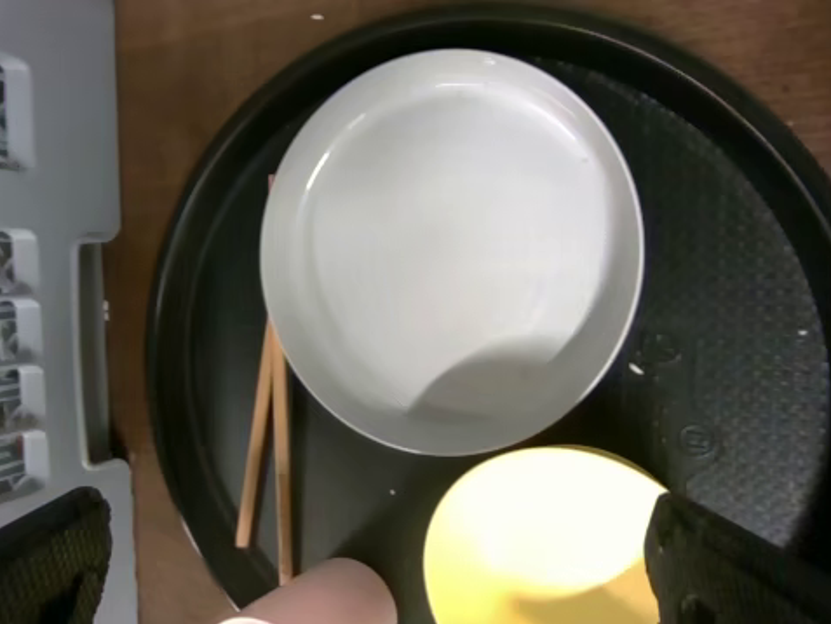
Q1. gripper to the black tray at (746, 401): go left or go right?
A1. right

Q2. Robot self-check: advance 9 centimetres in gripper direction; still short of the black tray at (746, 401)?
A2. yes

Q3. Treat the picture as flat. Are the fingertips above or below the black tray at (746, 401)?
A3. below

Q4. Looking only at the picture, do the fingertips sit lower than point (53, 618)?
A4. no

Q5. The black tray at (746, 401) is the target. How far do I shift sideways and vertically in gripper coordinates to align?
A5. right: 15.1 centimetres, then down: 5.7 centimetres

